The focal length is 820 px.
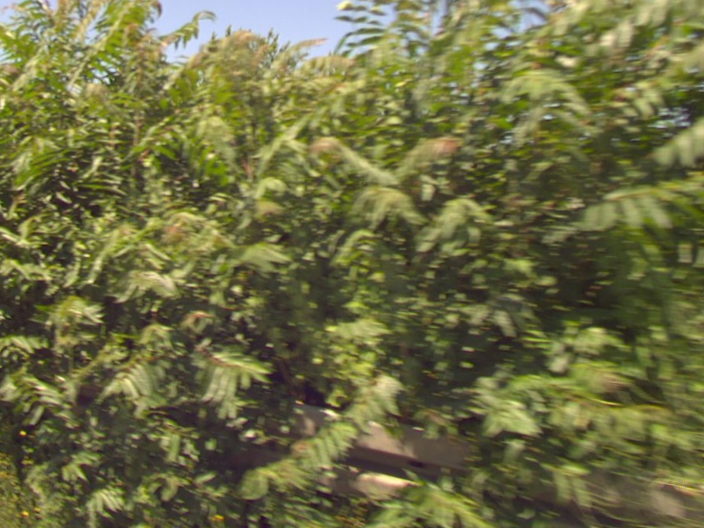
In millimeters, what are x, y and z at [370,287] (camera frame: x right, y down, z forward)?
(51, 76, 2925)

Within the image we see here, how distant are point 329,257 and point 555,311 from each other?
69cm

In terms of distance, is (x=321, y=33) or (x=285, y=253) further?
(x=321, y=33)

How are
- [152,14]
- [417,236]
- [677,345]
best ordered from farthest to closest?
[152,14] > [417,236] > [677,345]

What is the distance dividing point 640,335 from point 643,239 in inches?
9.6

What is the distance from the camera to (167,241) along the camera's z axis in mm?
3410

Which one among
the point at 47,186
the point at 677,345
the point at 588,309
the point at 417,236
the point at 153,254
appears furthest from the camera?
the point at 47,186

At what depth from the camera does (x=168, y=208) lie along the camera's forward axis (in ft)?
12.2

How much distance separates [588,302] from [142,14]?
2098 mm

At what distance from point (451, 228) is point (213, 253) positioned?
88 centimetres

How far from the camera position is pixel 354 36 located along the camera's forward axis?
3555 mm

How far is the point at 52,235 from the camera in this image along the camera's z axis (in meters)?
4.05

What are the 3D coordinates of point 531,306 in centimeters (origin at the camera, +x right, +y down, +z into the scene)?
(52, 12, 265)

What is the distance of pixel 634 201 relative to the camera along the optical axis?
90.2 inches

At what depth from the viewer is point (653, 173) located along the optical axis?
7.92 ft

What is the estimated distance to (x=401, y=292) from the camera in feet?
9.22

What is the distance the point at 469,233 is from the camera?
2.58 metres

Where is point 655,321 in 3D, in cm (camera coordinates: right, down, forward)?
(78, 14, 239)

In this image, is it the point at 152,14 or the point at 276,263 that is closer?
the point at 276,263

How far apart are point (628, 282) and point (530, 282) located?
10.3 inches

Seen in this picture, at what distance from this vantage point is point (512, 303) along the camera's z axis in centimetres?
265

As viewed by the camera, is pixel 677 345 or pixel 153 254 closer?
pixel 677 345

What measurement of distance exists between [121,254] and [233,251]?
0.67 m
